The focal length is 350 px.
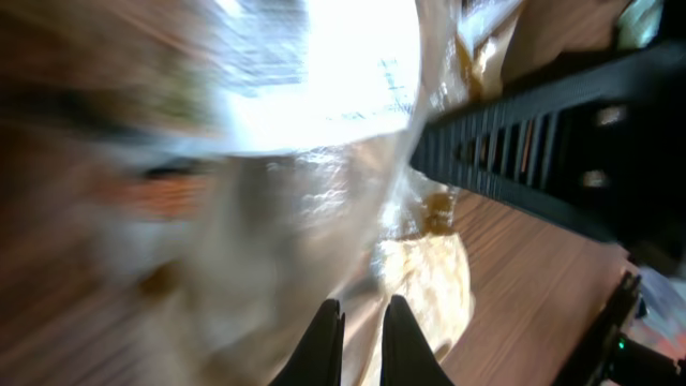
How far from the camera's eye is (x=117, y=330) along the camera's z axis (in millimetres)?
91

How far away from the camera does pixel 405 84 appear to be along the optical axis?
13.2 centimetres

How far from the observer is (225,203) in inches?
3.98

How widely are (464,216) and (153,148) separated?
14.8 cm

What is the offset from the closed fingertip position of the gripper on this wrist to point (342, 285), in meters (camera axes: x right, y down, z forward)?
(0.000, 0.003, 0.046)

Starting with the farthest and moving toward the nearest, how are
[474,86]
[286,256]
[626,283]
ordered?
[626,283], [474,86], [286,256]

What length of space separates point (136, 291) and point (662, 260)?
16.0cm

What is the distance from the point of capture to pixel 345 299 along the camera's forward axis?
145 mm

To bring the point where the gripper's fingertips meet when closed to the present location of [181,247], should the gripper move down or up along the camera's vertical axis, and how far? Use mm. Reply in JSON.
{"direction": "up", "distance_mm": 19}

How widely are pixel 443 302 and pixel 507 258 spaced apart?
0.070 m

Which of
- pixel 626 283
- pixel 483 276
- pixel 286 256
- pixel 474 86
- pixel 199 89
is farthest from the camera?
pixel 626 283

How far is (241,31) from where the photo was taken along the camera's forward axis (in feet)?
0.298

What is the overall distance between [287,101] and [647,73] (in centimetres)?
11.1

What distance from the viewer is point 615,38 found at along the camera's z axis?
0.240 m

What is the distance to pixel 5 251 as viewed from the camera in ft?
0.240

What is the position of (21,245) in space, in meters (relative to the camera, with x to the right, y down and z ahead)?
(-0.070, 0.011, 0.074)

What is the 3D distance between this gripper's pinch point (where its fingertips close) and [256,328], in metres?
0.041

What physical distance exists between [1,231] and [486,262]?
0.700 feet

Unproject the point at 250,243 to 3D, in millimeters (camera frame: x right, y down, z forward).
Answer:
(-30, 16, 110)

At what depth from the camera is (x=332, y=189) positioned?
0.125 m

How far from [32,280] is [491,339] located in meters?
0.263

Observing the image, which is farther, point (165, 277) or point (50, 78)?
point (165, 277)

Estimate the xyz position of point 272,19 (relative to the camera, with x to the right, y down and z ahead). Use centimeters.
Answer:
(-2.0, -4.8, 9.5)

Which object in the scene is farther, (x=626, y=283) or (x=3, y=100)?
(x=626, y=283)

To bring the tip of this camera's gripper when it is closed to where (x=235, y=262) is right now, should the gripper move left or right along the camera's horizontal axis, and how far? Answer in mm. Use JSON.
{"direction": "left", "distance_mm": 33}

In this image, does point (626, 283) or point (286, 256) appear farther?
point (626, 283)

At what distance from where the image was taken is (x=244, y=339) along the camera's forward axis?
0.119 m
